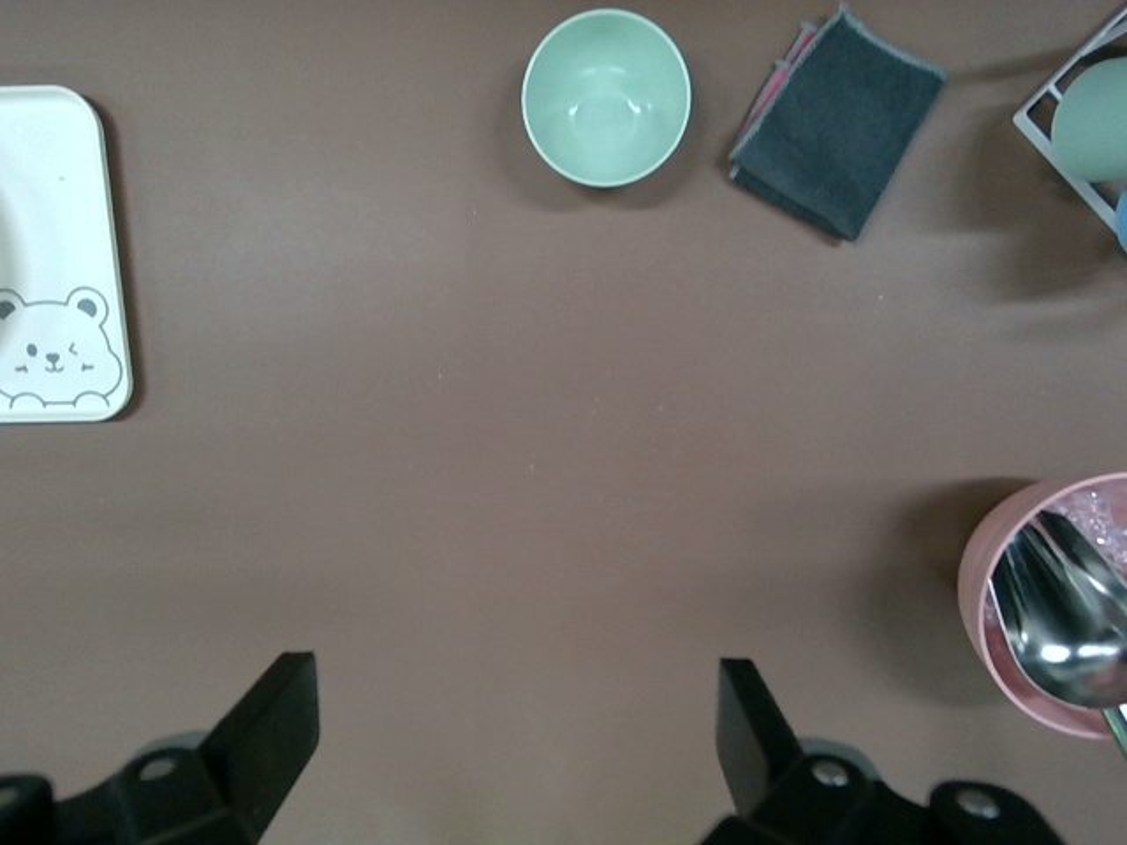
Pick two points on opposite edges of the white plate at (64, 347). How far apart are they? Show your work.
Actual size ~ 26.9 cm
Opposite edges: (66, 90), (66, 421)
Size in the image = 421 - 90 = 331 px
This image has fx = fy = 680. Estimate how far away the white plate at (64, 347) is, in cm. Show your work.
Distance from the camera = focal length * actual size / size in the image = 680 * 26.9 / 331 = 55.3 cm
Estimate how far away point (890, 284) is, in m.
0.54
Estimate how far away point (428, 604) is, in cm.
59.1
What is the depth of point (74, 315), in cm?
56.6
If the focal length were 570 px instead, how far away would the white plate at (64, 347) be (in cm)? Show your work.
Distance from the camera = focal length * actual size / size in the image = 570 * 26.9 / 331 = 46.3 cm
